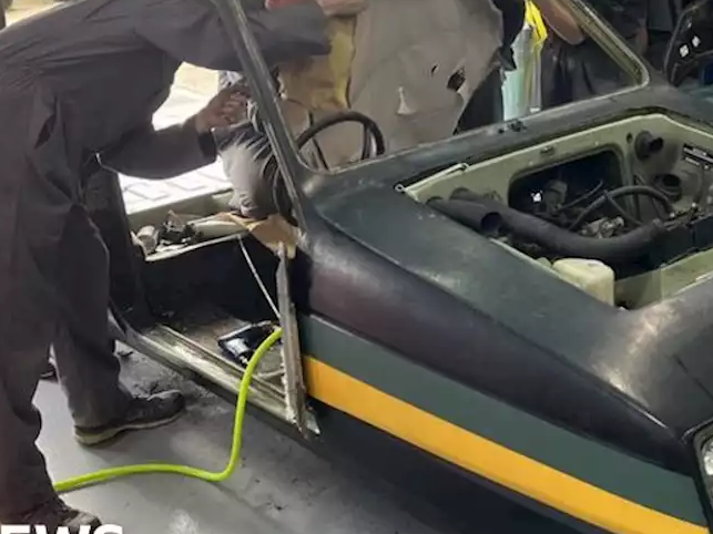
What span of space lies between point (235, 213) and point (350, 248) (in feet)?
4.77

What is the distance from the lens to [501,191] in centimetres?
264

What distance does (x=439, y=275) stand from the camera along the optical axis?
2177 millimetres

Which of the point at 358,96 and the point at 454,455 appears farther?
the point at 358,96

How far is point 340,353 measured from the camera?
2367 mm

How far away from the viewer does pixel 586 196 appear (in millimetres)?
2763

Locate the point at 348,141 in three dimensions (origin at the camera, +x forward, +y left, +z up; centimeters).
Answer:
(273, 2, 32)

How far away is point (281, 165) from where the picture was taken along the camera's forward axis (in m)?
2.50

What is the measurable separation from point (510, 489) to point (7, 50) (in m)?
1.62

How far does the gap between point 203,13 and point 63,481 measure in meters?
1.42

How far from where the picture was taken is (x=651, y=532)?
6.10 ft

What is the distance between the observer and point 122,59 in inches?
108

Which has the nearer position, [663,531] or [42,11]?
[663,531]

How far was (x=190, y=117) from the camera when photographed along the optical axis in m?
3.03

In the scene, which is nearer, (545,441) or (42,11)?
(545,441)

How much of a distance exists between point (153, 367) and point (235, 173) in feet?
2.77

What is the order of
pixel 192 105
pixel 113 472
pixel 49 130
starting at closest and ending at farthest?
pixel 49 130, pixel 113 472, pixel 192 105

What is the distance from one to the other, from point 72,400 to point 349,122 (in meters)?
1.25

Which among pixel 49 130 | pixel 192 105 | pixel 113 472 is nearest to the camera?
pixel 49 130

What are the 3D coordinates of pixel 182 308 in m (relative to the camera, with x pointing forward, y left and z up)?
(3.57, 0.57, -0.14)

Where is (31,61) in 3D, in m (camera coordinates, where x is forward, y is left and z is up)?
(2.66, 0.79, 0.50)

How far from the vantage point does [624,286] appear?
2.35 metres

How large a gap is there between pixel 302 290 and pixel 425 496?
1.74 feet
